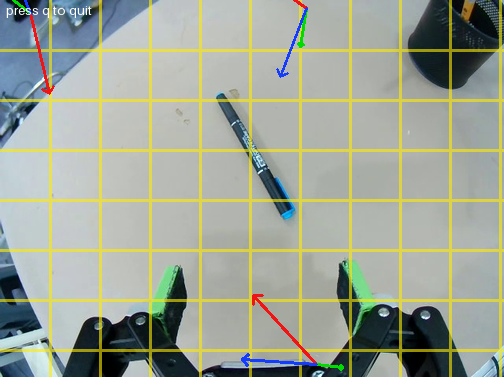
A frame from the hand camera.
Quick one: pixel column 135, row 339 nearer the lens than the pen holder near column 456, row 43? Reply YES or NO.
YES

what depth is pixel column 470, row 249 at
215 mm

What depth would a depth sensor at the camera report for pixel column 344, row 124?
246 mm

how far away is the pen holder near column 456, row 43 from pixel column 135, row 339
286 mm

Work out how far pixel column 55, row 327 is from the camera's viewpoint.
269 mm

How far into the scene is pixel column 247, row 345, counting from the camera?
237 mm

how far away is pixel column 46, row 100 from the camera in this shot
304 mm

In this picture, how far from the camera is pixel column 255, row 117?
258 mm

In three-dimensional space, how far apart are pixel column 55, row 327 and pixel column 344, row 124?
404 mm

